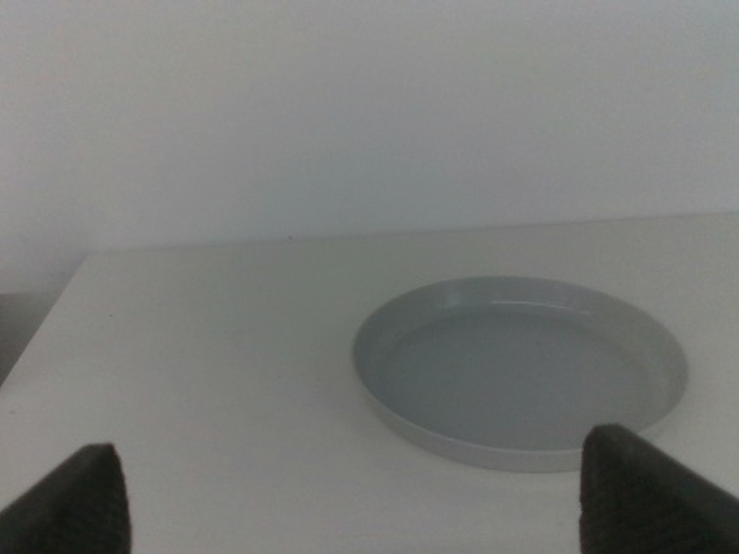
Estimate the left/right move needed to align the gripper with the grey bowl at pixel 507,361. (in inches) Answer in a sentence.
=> The lateral shift required before the jaws line up with the grey bowl at pixel 507,361 is 3.9 in right.
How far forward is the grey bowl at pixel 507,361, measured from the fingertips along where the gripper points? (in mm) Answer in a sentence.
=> Looking down the gripper's axis, the fingertips are behind the grey bowl at pixel 507,361 by 305 mm.
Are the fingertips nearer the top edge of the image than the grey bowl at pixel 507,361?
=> No.
